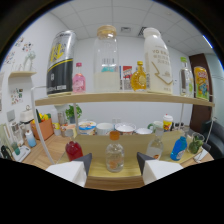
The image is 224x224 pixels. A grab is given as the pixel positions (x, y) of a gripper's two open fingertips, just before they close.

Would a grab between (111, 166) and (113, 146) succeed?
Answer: Yes

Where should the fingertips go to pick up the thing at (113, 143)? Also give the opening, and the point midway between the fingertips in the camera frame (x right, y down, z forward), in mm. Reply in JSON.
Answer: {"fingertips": [[104, 147], [128, 165]], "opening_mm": 76, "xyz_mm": [6, 87, 162]}

